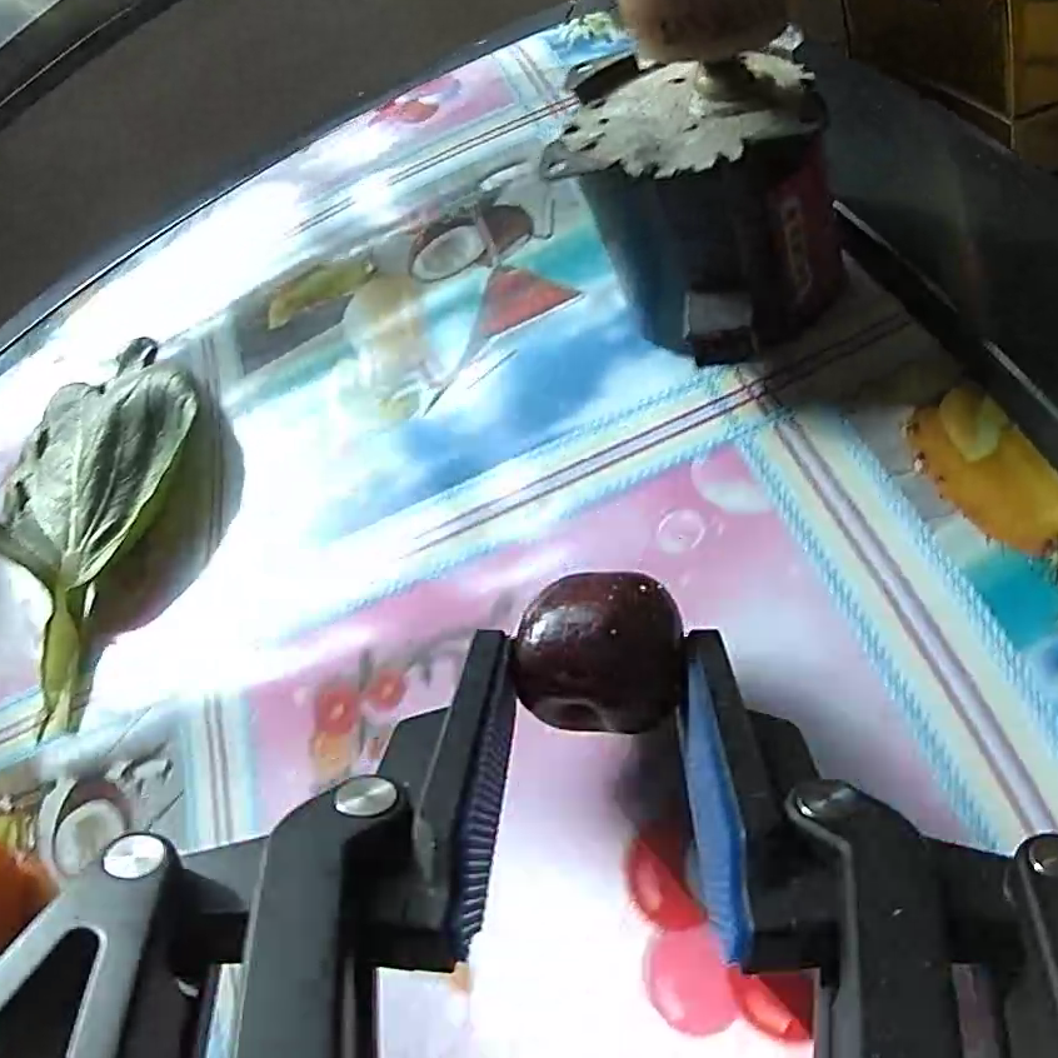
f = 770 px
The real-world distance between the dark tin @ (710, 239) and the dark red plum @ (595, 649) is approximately 8.6 cm.
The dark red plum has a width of 2.6 cm.
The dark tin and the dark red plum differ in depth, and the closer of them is the dark red plum.
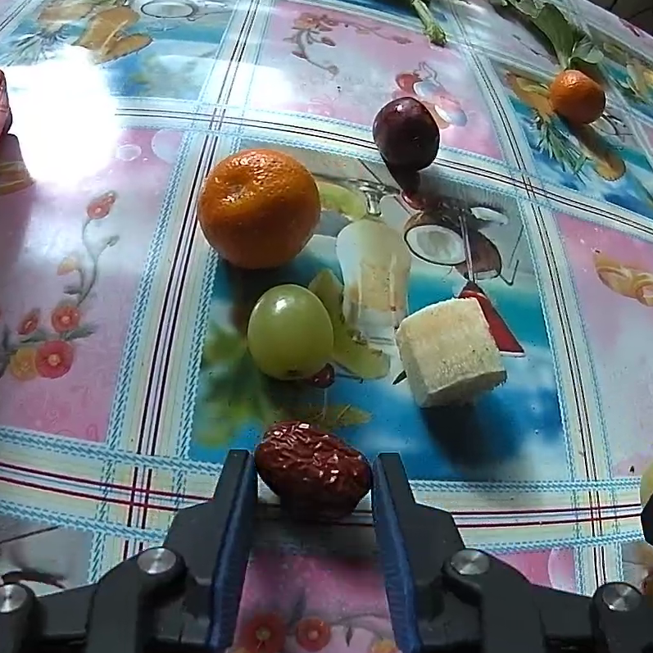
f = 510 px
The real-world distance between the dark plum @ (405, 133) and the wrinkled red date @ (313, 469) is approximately 13.5 cm.
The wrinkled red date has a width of 2.7 cm.
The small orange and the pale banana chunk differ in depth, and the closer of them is the pale banana chunk.
